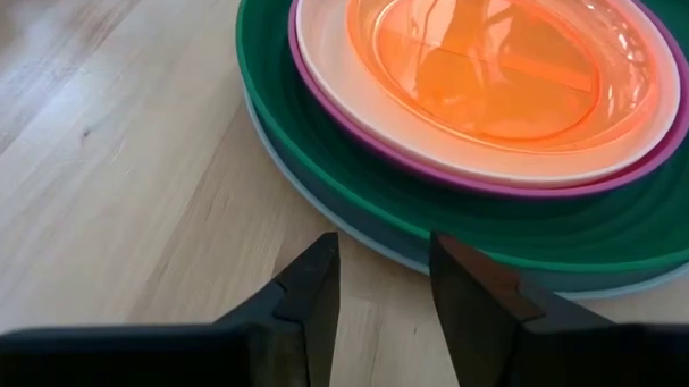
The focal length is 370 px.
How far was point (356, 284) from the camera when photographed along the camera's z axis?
0.15 metres

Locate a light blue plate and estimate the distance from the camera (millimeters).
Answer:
(376, 233), 135 millimeters

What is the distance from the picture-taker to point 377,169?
6.37 inches

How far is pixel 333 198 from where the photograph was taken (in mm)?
134

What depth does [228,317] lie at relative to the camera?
62 millimetres

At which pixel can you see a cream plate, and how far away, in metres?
[324, 68], 0.162 metres

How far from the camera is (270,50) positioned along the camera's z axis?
18.2 cm

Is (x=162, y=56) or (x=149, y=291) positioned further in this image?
(x=162, y=56)

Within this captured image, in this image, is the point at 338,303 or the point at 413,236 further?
the point at 413,236

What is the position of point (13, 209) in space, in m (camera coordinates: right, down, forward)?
(-0.141, 0.007, 0.157)

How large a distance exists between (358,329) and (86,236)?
0.12m

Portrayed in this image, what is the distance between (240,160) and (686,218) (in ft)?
0.63

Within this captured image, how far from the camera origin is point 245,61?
0.16 m

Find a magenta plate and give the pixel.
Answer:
(293, 58)

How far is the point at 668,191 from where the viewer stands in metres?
0.16

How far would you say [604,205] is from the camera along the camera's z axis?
161 millimetres

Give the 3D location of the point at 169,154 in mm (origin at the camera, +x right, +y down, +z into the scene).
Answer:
(-83, -18, 177)

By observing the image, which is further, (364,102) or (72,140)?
(72,140)

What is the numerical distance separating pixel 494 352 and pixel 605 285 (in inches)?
3.81

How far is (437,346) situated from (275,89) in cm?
13.1
